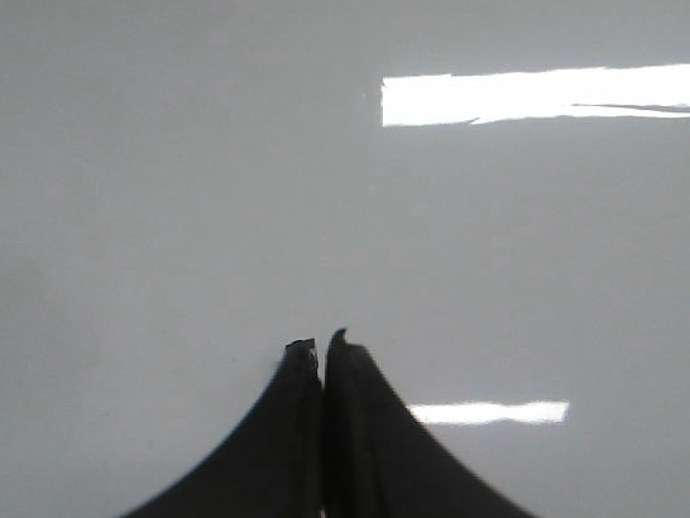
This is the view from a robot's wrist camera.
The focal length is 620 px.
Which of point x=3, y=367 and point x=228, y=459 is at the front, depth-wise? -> Point x=228, y=459 sits closer.
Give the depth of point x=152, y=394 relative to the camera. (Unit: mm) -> Somewhere near 435 mm.
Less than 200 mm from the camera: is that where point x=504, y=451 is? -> No
